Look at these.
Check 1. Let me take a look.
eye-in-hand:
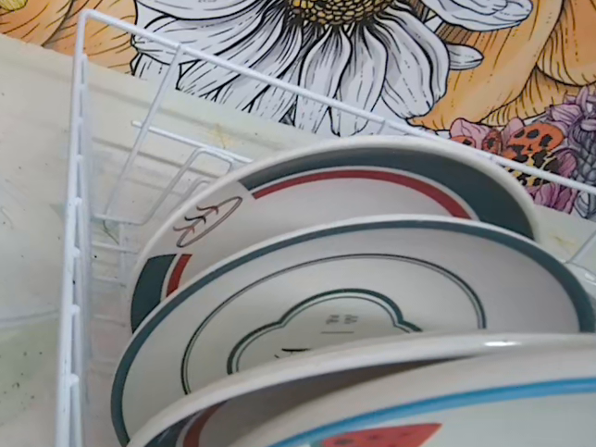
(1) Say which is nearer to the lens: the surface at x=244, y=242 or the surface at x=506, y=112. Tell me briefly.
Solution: The closer one is the surface at x=244, y=242.
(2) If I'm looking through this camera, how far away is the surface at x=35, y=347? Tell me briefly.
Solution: About 30 centimetres.
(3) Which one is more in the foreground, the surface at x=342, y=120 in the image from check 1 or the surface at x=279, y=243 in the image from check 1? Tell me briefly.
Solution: The nearer one is the surface at x=279, y=243 in the image from check 1.
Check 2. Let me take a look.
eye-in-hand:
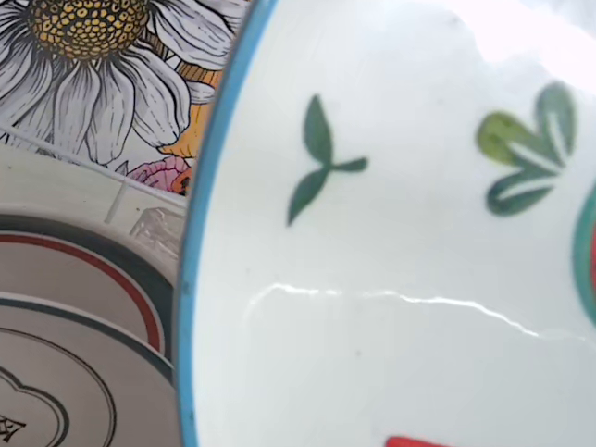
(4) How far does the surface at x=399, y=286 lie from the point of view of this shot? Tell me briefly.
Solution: 12 centimetres, roughly.
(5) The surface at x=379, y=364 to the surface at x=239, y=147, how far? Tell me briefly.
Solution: Approximately 5 centimetres.
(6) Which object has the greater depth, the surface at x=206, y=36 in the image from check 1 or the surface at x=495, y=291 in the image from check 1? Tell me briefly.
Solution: The surface at x=206, y=36 in the image from check 1 sits farther back.
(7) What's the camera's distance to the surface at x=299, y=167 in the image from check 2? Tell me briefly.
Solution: 10 centimetres or so.
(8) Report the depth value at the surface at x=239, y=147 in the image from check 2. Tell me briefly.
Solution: Roughly 9 centimetres from the viewpoint.
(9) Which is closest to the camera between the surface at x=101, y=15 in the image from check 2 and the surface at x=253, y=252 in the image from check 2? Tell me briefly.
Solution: The surface at x=253, y=252 in the image from check 2 is in front.
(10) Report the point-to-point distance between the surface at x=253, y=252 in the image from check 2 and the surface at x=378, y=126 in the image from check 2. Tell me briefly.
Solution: Estimated: 3 centimetres.
